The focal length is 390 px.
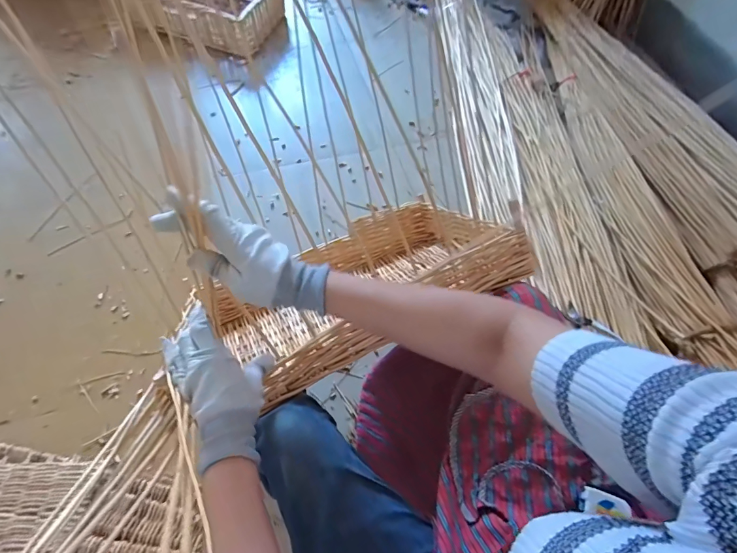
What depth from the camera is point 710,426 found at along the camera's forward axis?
8.23 inches

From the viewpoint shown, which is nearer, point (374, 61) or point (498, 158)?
point (498, 158)

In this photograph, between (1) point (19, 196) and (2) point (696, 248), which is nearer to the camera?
(2) point (696, 248)

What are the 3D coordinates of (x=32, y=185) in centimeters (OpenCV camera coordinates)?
(-104.6, -28.4, 121.5)

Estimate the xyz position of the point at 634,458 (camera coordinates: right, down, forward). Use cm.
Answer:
(16.9, 11.6, 24.9)

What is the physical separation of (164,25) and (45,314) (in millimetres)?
1114

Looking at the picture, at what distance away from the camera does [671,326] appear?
37.47 inches

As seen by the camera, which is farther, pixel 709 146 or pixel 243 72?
pixel 243 72

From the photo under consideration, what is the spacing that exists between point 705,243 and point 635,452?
3.676 feet

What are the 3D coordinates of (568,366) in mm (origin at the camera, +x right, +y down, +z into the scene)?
(151, 68, 295)

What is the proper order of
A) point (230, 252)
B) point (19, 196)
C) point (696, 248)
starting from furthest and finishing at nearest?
point (19, 196) → point (696, 248) → point (230, 252)

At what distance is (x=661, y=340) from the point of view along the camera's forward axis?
950 mm

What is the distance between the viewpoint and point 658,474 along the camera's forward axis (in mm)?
232

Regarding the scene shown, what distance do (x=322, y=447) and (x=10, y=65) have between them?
180.0cm

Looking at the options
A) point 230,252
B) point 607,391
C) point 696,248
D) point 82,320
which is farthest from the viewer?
point 696,248

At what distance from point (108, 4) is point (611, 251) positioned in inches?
79.28

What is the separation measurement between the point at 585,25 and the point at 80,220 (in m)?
1.801

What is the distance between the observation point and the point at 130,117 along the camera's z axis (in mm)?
1659

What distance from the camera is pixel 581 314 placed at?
3.184 ft

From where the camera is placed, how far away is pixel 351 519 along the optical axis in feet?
1.460

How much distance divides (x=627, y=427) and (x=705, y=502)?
2.32 inches

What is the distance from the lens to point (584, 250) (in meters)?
1.077

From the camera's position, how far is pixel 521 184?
1.166m
